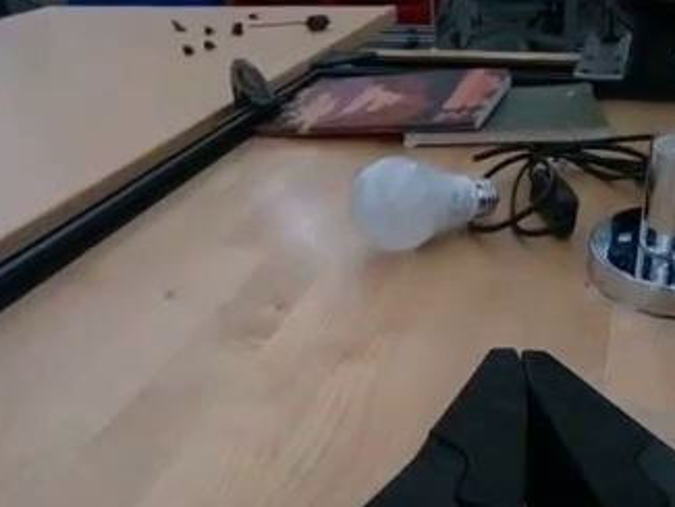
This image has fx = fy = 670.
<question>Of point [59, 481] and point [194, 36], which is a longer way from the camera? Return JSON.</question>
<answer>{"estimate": "point [194, 36]"}</answer>
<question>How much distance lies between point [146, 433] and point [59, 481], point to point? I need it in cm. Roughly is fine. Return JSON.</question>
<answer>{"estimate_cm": 4}</answer>
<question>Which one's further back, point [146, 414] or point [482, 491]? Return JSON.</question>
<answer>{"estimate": "point [146, 414]"}</answer>
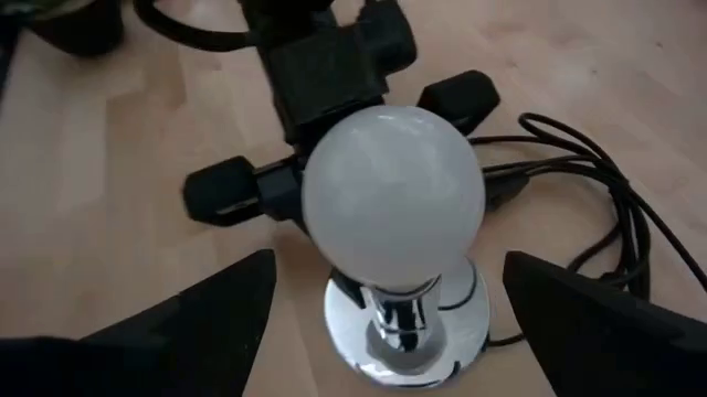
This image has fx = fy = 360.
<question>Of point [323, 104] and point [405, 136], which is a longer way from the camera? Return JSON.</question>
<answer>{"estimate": "point [323, 104]"}</answer>
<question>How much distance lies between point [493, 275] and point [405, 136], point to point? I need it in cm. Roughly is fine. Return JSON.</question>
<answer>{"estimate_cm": 17}</answer>
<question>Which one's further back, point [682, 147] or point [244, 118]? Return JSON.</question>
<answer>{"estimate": "point [244, 118]"}</answer>
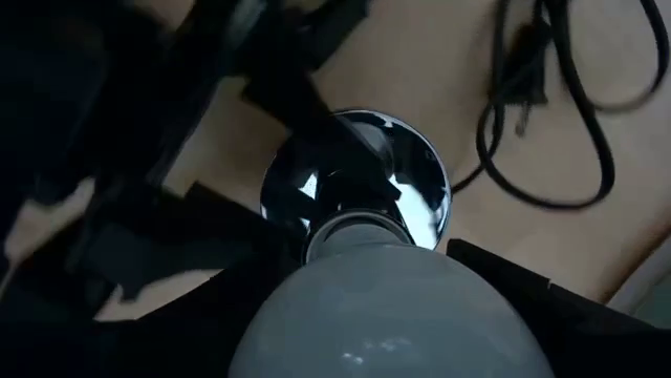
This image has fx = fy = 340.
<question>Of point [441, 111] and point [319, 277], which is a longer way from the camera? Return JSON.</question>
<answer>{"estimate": "point [441, 111]"}</answer>
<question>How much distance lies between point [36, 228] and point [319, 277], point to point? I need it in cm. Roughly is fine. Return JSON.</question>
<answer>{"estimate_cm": 21}</answer>
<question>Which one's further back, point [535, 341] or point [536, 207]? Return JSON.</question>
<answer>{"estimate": "point [536, 207]"}</answer>
